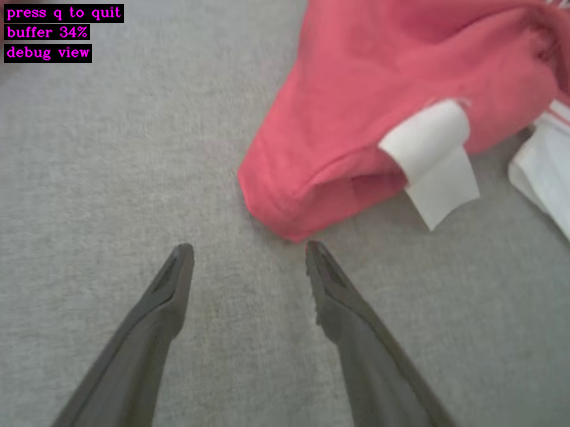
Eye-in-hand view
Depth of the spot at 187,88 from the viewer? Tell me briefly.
That's 150 millimeters.

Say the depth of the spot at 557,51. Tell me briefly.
Its depth is about 163 millimeters.

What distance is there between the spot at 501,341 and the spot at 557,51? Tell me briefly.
Best guess: 151 millimeters.

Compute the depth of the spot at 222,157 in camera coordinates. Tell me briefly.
It's about 135 millimeters away.

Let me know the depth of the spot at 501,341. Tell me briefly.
The depth is 131 millimeters.

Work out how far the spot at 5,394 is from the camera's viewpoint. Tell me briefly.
It's about 82 millimeters away.

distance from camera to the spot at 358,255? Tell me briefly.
The spot at 358,255 sits about 129 millimeters away.

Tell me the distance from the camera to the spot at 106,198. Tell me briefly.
It's about 116 millimeters away.

